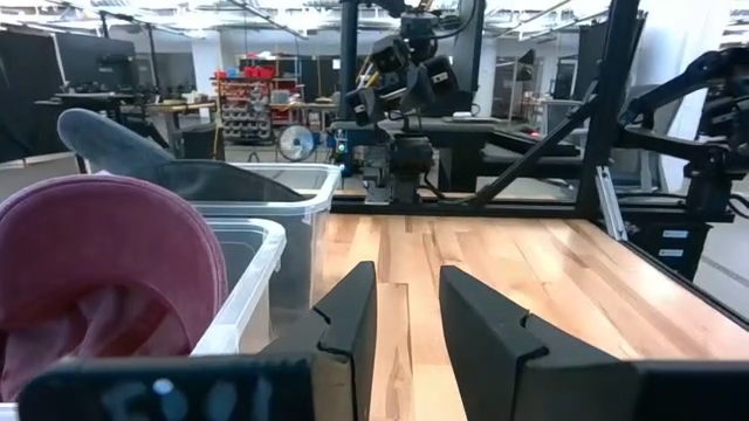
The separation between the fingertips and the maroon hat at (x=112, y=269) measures 216 millimeters.
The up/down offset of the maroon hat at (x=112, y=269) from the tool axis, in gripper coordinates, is 57 millimeters down.
